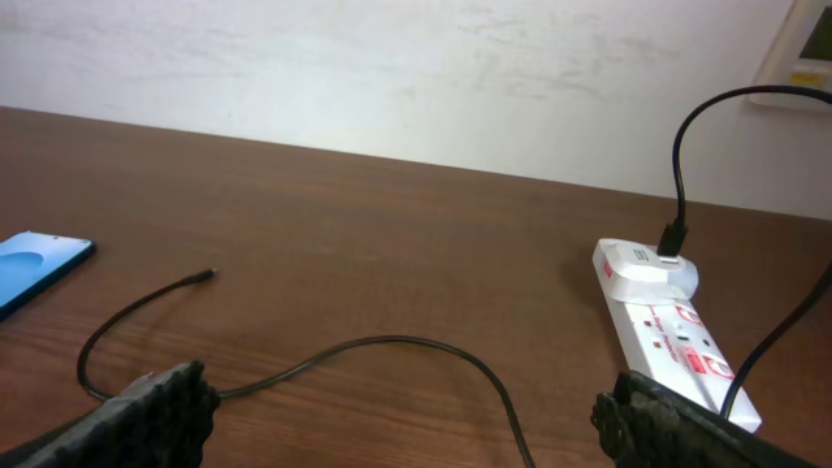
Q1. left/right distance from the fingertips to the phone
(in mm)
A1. 317 to the left

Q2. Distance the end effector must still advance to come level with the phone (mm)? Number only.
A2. 240

